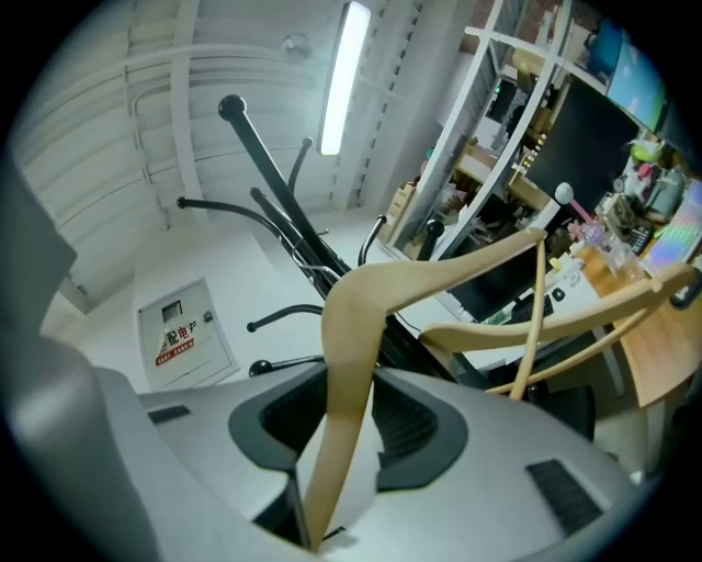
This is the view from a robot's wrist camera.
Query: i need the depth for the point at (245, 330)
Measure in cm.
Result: 70.4 centimeters.
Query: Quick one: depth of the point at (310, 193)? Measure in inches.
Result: 73.5 inches.
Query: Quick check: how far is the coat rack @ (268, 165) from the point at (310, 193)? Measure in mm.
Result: 2042 millimeters.
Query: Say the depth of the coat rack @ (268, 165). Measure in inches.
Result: 4.2 inches.
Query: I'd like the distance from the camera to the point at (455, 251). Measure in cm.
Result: 178.5 centimeters.
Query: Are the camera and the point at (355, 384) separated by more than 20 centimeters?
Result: No.
